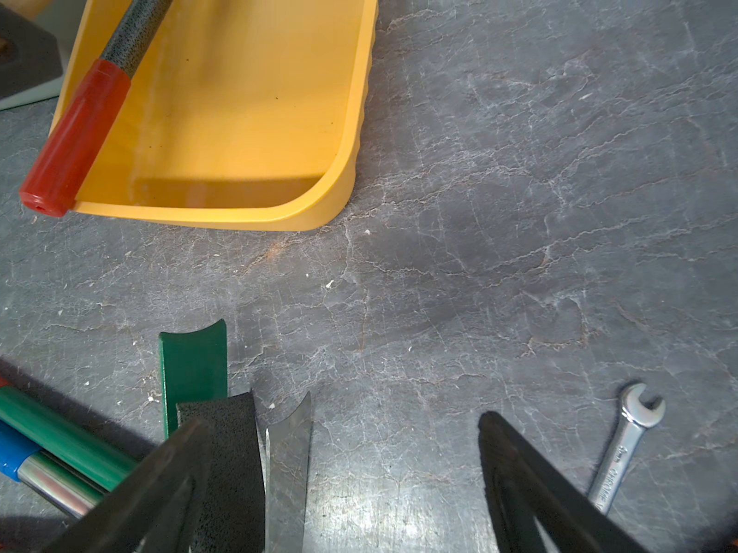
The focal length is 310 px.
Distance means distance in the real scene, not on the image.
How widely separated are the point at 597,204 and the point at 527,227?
0.044m

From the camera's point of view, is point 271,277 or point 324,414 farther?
point 271,277

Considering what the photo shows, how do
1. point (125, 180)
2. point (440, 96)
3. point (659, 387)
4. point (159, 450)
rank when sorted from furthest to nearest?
point (125, 180) → point (440, 96) → point (659, 387) → point (159, 450)

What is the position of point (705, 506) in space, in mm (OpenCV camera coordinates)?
(177, 114, 186)

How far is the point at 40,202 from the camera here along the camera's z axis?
18.5 cm

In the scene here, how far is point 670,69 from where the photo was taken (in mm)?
227

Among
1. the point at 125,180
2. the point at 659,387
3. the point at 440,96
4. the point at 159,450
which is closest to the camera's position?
the point at 159,450

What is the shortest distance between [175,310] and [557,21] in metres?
0.374

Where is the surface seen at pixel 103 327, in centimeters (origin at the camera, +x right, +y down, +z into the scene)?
(-24.5, 4.4, 26.4)

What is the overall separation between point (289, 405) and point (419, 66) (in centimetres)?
27.2

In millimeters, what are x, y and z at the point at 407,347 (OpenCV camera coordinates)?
(25, 46, 222)

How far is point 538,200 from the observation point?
0.740 ft

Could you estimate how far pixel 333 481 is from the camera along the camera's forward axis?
0.214 meters

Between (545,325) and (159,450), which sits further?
(545,325)

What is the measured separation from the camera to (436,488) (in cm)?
20.5

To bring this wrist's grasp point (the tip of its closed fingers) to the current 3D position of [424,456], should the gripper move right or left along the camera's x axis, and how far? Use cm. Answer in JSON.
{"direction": "right", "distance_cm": 4.4}

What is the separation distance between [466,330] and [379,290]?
0.064 metres

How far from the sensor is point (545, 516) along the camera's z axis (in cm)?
7.1

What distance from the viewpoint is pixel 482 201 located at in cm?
23.1

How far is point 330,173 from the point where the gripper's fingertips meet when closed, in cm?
13.0

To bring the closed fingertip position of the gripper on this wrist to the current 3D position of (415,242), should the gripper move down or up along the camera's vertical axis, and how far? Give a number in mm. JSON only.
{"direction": "up", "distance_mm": 72}

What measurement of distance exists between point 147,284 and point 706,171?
1.380 feet

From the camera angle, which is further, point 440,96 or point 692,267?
point 440,96

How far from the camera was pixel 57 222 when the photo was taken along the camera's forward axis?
29.5 cm

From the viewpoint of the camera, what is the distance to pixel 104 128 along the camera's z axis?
211 millimetres

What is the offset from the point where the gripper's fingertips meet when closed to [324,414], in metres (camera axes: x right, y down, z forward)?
(-0.025, 0.044, 0.127)

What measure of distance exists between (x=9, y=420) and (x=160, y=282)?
160 mm
